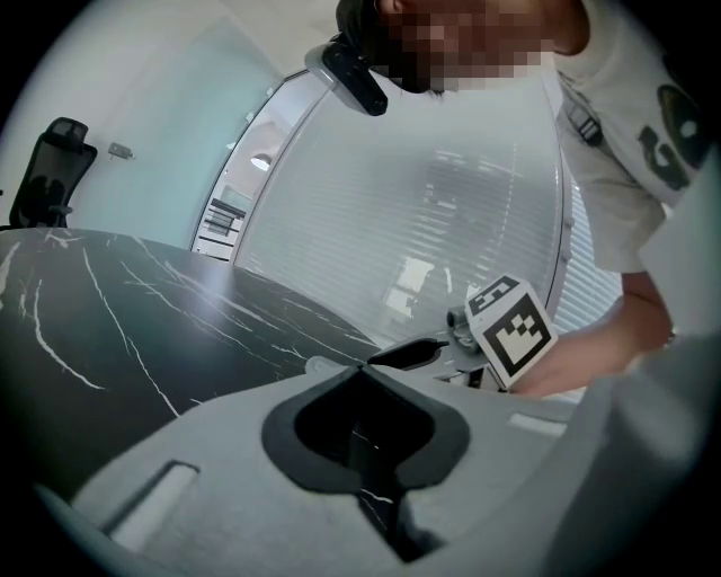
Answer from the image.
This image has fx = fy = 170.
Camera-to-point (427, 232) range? 18 in
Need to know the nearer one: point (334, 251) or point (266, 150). Point (334, 251)
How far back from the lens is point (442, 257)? 17 in
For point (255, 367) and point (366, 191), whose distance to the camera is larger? Point (366, 191)
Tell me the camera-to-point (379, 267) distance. 19 in
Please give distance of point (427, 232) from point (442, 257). 3 in
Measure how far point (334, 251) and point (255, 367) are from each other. 17 in
